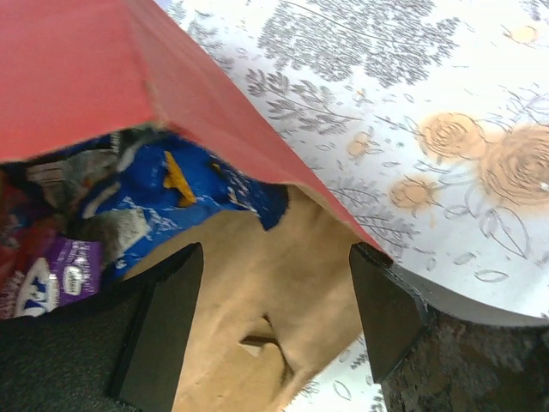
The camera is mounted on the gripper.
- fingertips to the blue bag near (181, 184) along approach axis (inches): 2.7
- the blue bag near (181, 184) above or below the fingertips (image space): above
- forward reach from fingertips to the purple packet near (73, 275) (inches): 1.5
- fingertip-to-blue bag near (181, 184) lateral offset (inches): left: 2.3
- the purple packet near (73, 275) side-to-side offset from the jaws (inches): left: 5.8
